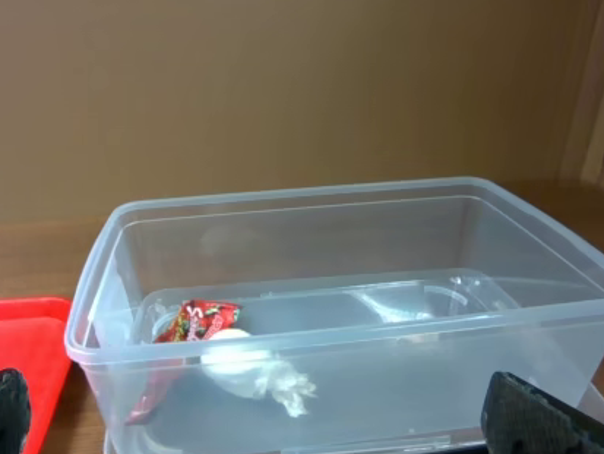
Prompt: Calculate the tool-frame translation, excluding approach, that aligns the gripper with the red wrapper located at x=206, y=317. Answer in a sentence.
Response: Move the gripper 1.6 inches left and 6.4 inches down.

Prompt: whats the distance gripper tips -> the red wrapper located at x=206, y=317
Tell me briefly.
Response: 11.8 inches in a straight line.

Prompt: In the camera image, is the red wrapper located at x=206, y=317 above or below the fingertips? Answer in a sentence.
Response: In the camera image, the red wrapper located at x=206, y=317 is above the fingertips.

